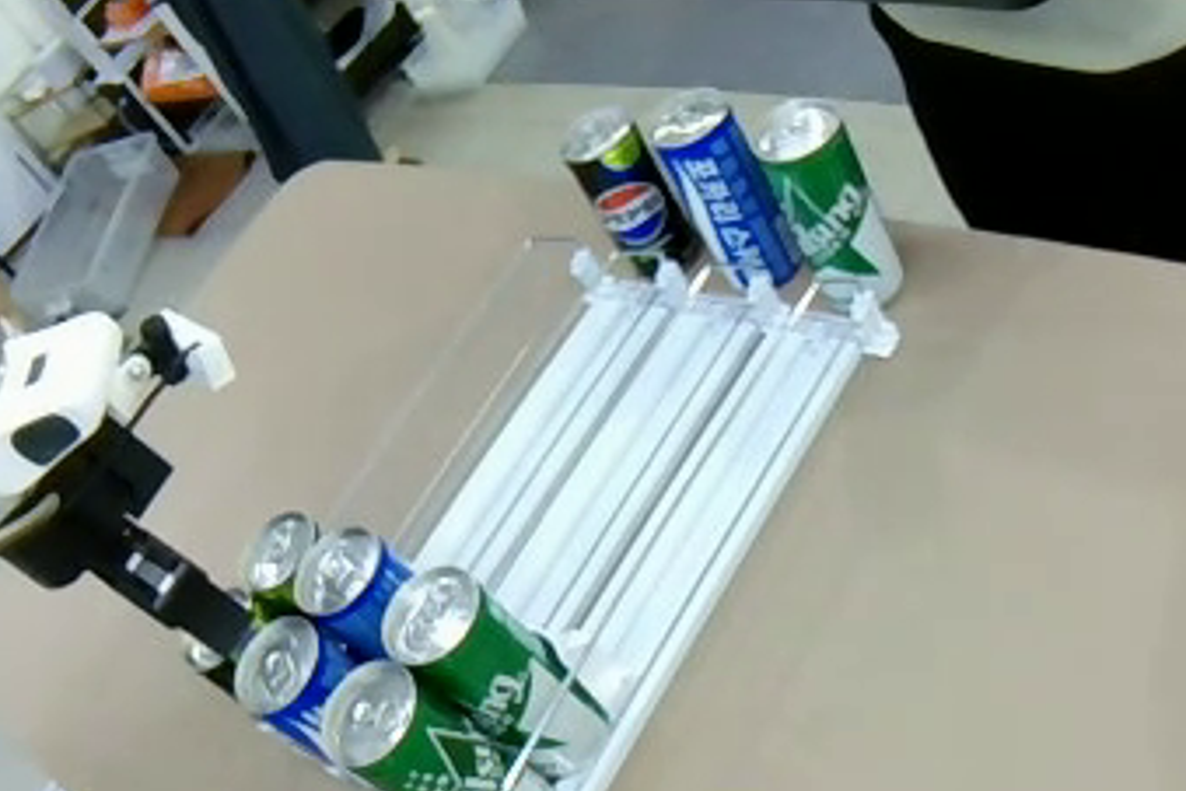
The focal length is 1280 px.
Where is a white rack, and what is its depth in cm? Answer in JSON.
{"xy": [620, 491], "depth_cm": 75.3}
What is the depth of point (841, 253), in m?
0.720
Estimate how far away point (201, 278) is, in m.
2.840
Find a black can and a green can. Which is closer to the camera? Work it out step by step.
Black can: at (606, 152), depth ≈ 76.2 cm
Green can: at (816, 176), depth ≈ 67.7 cm
Compare the depths: 67.7 < 76.2
Closer to the camera: green can
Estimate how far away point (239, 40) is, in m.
2.267
